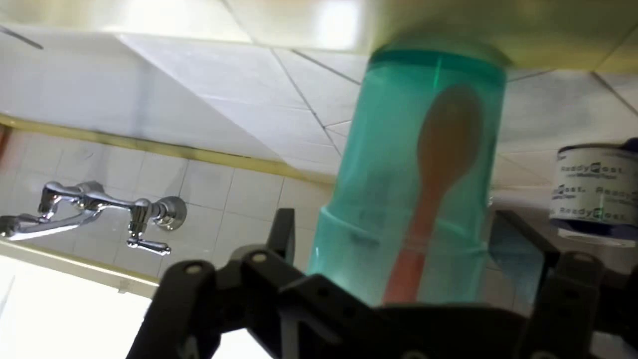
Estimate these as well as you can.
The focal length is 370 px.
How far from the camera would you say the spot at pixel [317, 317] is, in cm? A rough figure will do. About 8 cm
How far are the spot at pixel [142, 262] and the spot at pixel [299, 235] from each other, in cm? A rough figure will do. About 36 cm
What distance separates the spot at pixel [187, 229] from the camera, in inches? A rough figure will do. About 31 in
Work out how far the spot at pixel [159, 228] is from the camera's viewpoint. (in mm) About 788 mm
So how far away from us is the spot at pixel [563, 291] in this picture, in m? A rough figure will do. About 0.09 m
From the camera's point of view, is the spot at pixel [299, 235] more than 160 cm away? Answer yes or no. No
